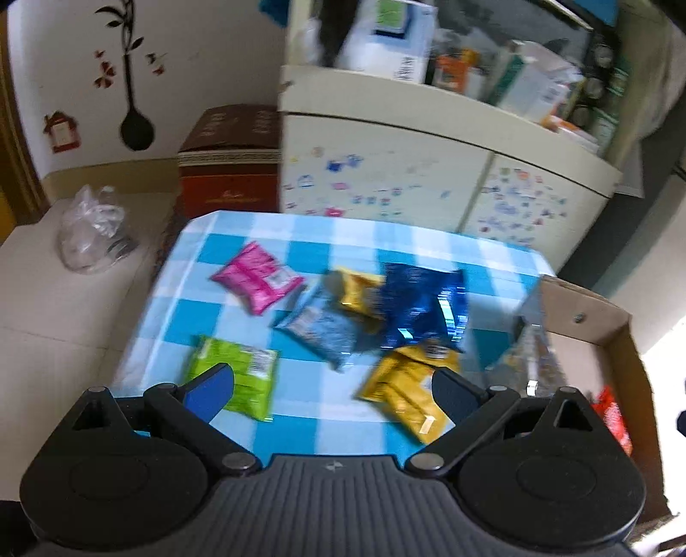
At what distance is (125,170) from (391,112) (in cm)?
90.1

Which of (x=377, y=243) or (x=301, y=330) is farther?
(x=377, y=243)

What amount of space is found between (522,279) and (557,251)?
153mm

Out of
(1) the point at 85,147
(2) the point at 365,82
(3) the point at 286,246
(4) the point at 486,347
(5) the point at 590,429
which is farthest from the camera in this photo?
(1) the point at 85,147

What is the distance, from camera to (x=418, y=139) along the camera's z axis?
0.339m

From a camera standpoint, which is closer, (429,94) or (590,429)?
(590,429)

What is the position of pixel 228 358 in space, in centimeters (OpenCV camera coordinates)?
(-9.3, 5.6, 26.7)

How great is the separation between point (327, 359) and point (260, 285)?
0.341 feet

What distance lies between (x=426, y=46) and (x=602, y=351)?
17.92 inches

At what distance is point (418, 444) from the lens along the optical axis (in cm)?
24.7

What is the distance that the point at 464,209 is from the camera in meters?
0.416

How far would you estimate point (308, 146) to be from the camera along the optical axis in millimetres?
349

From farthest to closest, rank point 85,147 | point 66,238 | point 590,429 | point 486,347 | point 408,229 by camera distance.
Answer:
point 85,147, point 66,238, point 408,229, point 486,347, point 590,429

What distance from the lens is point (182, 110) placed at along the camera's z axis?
2.291 ft

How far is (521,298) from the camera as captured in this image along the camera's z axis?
0.382 m

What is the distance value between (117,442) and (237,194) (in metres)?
0.595

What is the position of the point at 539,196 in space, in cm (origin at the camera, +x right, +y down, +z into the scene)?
(30.6, -14.7, 38.7)

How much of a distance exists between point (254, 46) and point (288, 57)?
491 millimetres

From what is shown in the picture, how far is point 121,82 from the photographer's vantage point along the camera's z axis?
592 millimetres

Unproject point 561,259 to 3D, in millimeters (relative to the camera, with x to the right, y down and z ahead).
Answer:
(427, -67, 483)

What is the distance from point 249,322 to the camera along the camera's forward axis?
310mm

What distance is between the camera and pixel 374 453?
0.787 feet

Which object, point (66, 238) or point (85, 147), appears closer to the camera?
point (66, 238)
